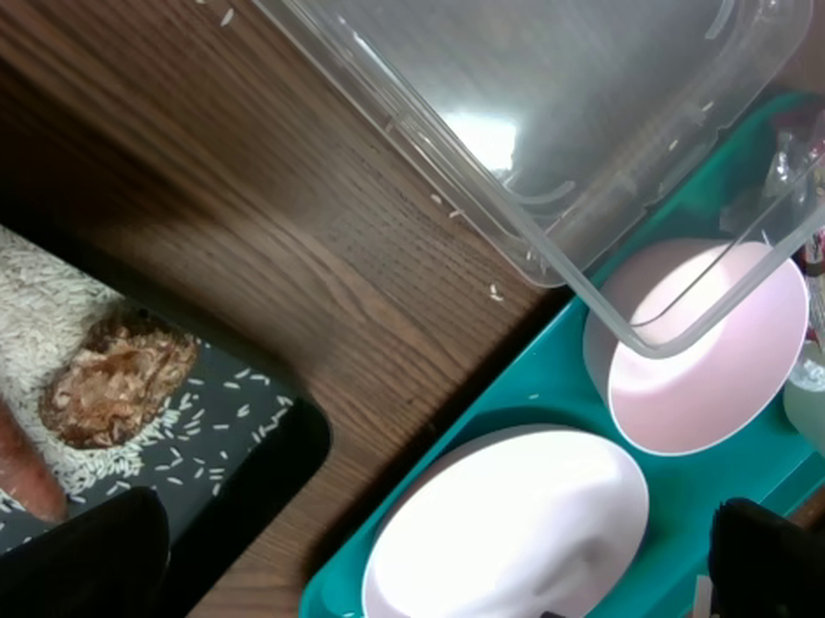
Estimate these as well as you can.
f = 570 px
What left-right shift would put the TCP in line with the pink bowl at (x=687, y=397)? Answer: 14.5 centimetres right
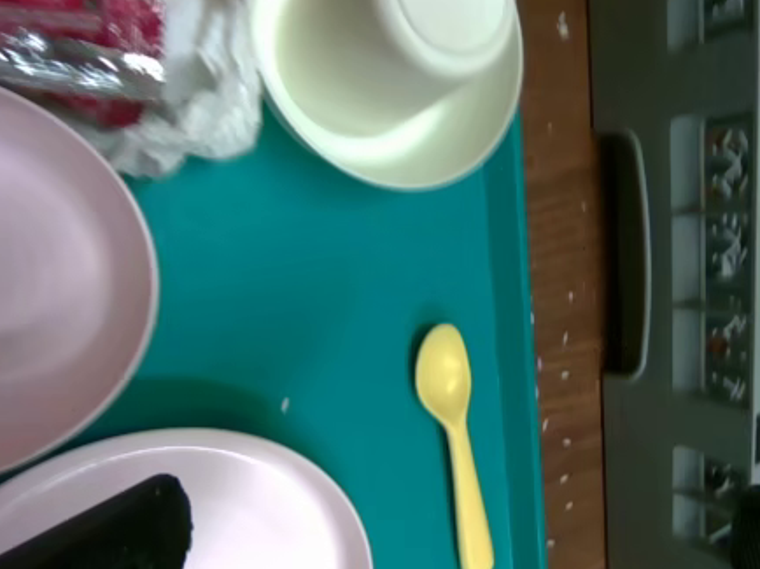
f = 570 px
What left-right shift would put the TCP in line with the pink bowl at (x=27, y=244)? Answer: 15.4 centimetres left
